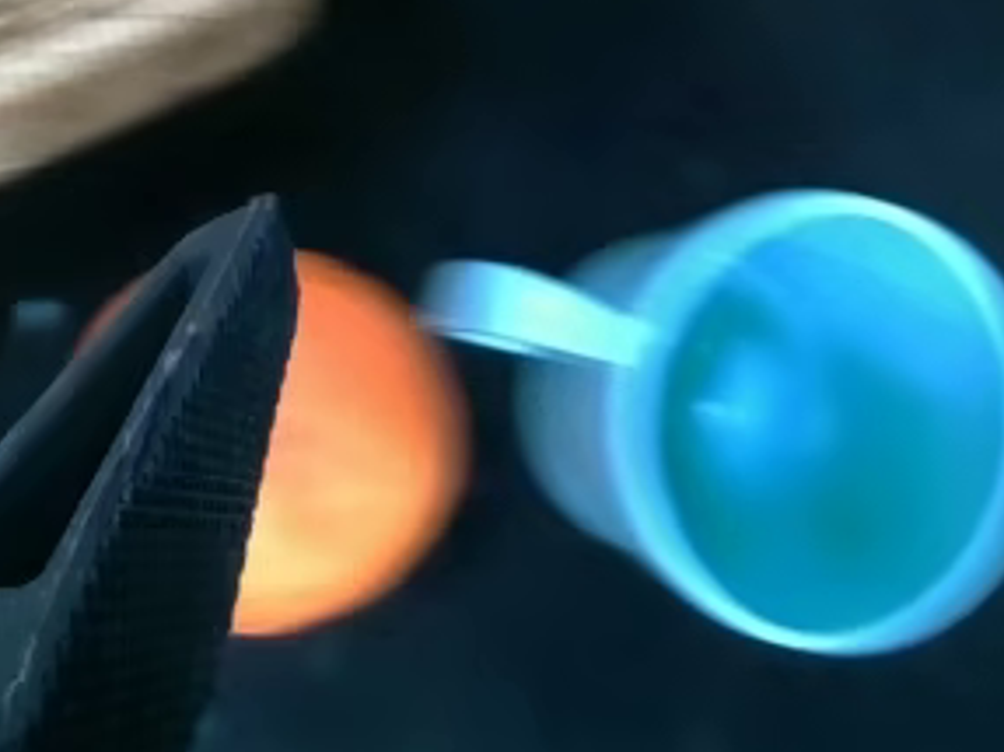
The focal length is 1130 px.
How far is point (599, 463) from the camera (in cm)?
19.8
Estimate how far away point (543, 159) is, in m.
0.278
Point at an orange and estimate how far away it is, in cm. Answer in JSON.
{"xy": [365, 442], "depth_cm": 19.5}
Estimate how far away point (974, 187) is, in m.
0.318
